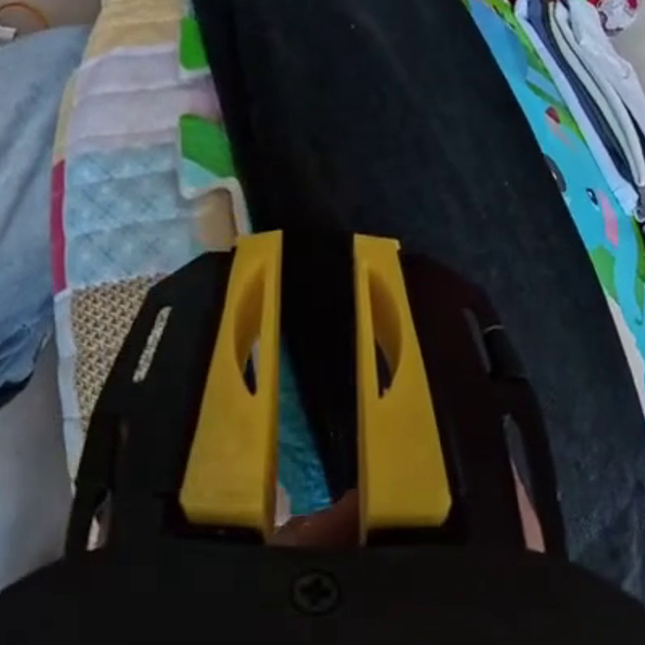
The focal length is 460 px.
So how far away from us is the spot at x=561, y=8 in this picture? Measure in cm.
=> 65.0 cm
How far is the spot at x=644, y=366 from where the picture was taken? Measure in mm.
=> 528 mm
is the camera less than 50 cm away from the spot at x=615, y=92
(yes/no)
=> No
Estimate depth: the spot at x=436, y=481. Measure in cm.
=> 6.8 cm
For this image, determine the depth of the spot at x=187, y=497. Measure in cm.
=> 6.5 cm
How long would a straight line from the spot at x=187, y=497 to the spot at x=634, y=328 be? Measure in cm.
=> 65.8 cm
